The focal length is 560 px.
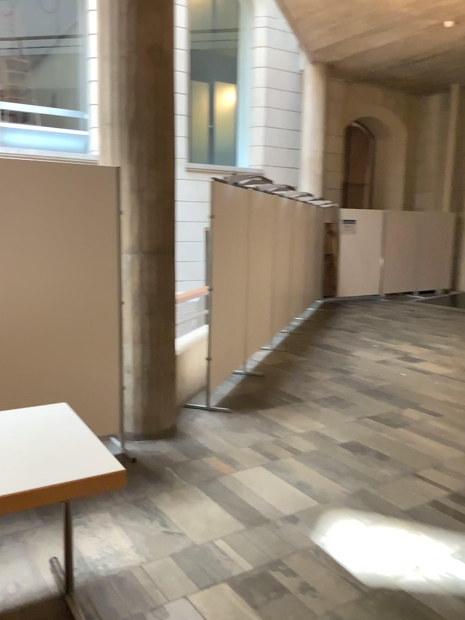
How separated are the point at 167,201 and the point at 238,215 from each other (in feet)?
3.50

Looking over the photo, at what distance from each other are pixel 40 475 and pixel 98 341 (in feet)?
6.31

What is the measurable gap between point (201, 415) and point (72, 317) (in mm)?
1543

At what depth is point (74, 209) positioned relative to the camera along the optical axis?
11.6 feet

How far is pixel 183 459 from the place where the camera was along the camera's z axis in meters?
3.77

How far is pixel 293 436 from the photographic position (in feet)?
14.0

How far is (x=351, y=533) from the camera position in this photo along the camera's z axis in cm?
290

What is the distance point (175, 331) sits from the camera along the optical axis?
4338 millimetres

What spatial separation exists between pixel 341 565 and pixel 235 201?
10.1 feet

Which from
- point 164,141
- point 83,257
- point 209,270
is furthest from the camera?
point 209,270

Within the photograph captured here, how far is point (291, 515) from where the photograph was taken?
3084 millimetres

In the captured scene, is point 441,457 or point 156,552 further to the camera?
point 441,457

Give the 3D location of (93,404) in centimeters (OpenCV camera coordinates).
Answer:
(-94, 64, 378)

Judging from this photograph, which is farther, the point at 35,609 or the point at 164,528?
the point at 164,528

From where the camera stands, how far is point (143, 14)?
146 inches

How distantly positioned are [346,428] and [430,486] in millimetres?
1023

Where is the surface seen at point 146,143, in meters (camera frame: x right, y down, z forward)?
(-0.59, -1.13, 3.82)

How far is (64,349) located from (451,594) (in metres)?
2.55

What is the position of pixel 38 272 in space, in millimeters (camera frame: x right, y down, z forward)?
(-1195, -228, 3454)

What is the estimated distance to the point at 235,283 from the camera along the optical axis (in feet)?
16.4

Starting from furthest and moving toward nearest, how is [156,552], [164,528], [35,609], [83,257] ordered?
1. [83,257]
2. [164,528]
3. [156,552]
4. [35,609]

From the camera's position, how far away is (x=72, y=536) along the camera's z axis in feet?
9.32

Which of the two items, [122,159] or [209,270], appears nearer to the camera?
[122,159]
